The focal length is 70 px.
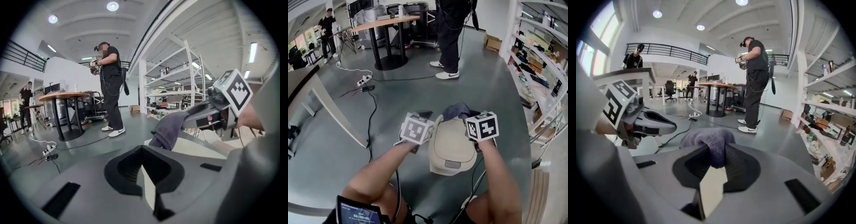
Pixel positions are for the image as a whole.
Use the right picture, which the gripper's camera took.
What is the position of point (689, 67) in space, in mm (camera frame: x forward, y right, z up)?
(4586, -2157, 3383)

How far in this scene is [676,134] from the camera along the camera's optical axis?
797 mm

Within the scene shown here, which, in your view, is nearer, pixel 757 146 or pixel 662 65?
pixel 757 146

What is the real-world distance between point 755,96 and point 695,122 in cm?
110.0

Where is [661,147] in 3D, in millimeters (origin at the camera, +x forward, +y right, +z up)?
(536, -602, -408)

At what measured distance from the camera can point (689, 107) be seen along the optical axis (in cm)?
220.7

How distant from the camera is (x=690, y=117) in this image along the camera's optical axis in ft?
4.407

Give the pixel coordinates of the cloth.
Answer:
(707,138)

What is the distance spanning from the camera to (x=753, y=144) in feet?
2.410

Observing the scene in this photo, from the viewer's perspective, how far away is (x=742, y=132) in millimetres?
1014

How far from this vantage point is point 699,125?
1.080m

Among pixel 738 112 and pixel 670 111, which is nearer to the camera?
pixel 670 111

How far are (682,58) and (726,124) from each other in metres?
5.483

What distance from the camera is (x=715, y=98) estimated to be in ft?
8.559

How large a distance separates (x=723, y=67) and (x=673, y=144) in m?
4.592

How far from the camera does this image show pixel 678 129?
2.981 ft

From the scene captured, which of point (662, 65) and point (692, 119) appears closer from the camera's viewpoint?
point (692, 119)

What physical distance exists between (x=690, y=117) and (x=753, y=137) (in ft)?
4.063
